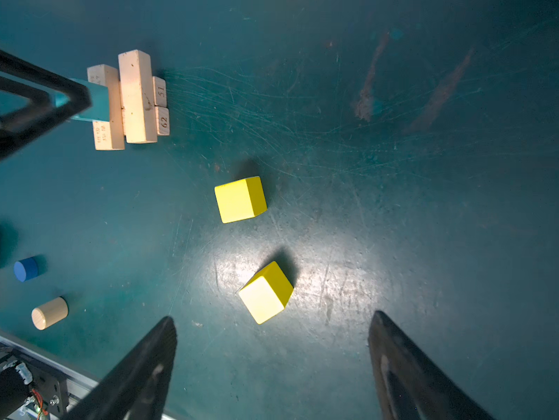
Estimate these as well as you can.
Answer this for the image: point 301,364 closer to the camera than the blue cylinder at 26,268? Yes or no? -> yes
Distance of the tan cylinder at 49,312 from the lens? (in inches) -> 12.6 inches
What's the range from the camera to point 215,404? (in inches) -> 10.9 inches
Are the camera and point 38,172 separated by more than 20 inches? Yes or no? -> no
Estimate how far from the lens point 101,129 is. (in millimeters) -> 220 millimeters
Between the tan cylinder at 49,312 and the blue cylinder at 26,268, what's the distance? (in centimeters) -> 7.7 centimeters
